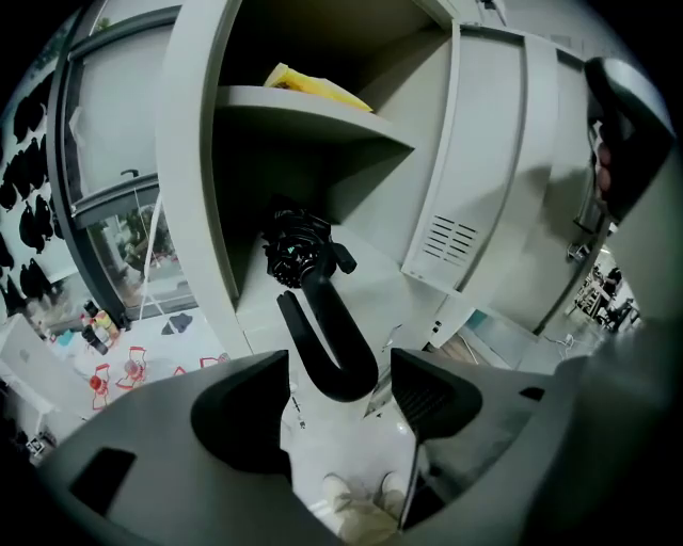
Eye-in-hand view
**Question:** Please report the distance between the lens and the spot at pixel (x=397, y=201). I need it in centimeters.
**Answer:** 26

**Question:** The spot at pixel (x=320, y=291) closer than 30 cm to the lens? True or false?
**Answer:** true

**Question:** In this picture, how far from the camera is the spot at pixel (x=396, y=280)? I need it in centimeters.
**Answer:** 26

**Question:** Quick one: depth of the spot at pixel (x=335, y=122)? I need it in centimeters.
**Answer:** 15

